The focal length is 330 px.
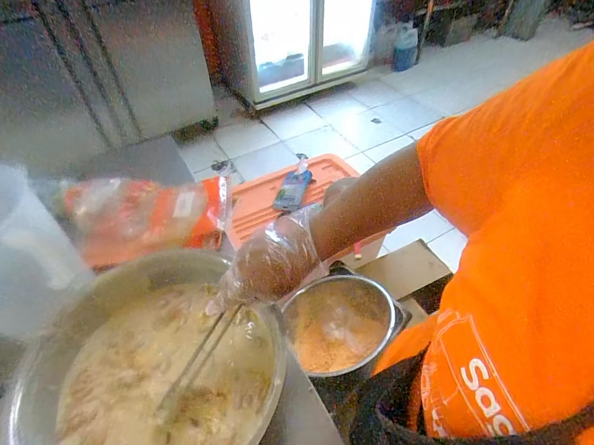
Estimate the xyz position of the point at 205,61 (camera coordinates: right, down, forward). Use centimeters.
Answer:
(-47.3, -83.7, 173.7)

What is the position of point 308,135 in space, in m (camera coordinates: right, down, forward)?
(0.075, -0.582, 2.241)

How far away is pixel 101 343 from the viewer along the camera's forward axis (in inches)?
20.97

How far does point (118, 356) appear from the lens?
1.695ft

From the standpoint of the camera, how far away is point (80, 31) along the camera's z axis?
1.34 m

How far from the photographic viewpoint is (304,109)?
231.3cm

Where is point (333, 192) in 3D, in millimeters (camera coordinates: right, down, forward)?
(137, -113, 1262)

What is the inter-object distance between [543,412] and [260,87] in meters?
2.29

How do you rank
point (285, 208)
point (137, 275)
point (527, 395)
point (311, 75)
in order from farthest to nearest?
point (311, 75), point (285, 208), point (137, 275), point (527, 395)

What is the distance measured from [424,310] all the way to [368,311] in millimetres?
288

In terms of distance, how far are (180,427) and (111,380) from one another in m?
0.13

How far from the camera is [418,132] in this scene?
2186 millimetres

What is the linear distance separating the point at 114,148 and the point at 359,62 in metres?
1.85

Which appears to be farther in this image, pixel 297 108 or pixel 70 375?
pixel 297 108

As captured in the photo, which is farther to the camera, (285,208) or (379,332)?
(285,208)

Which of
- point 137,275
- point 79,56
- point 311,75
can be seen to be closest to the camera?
point 137,275

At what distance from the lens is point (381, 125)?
2.30 meters

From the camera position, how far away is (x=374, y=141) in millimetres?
2308

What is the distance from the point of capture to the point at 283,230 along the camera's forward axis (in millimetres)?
1268

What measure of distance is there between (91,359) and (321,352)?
68.3 cm

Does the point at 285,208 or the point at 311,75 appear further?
the point at 311,75

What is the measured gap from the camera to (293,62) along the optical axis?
2184 millimetres

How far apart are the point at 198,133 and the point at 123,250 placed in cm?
177.1
